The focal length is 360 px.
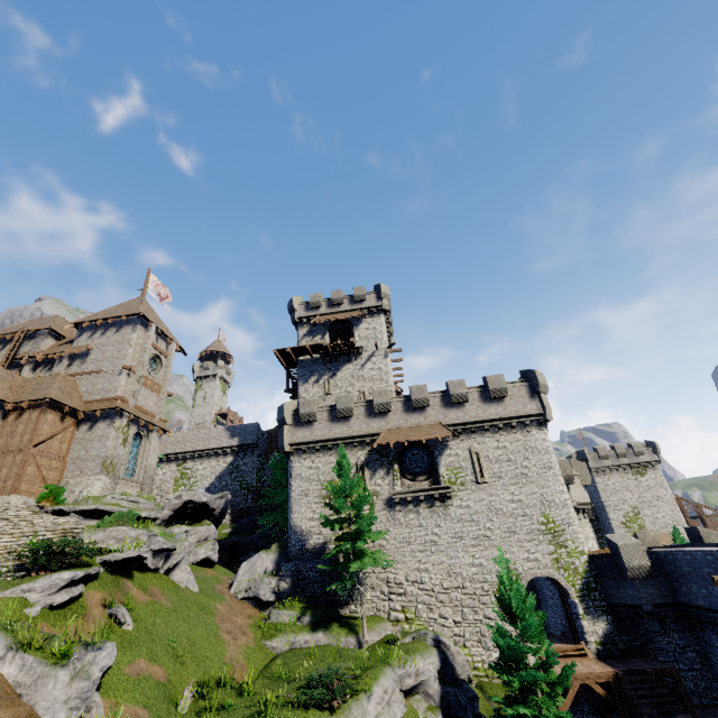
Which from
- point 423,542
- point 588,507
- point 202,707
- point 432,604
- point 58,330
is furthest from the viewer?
point 58,330

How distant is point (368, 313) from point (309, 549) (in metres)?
24.3

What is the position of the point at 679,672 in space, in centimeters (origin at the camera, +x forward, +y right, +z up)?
(1770, 1579, -1546)

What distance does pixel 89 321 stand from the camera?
107 ft

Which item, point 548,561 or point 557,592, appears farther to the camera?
point 557,592

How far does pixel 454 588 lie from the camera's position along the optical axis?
2258 centimetres

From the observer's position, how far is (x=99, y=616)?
13.8 meters

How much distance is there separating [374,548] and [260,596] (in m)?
7.72

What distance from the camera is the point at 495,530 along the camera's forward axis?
2400cm

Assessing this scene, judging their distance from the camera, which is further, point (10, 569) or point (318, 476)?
point (318, 476)

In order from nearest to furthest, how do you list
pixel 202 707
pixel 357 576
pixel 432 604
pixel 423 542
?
1. pixel 202 707
2. pixel 357 576
3. pixel 432 604
4. pixel 423 542

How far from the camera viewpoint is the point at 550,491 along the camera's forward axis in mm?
24641

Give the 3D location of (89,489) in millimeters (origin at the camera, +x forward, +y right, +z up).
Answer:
(24891, -18707, -9062)

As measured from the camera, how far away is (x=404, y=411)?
28.3 metres

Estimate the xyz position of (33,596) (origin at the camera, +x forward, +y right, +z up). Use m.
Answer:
(12.44, -11.29, -8.22)

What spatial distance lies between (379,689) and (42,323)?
40533 millimetres

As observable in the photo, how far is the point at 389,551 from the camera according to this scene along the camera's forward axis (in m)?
24.2

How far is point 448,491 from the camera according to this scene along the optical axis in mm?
25047

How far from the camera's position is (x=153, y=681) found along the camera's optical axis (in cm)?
1266

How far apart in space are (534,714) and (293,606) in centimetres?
1311

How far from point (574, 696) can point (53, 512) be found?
31929 mm

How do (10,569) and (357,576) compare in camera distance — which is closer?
(10,569)

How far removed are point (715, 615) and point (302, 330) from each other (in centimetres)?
3653
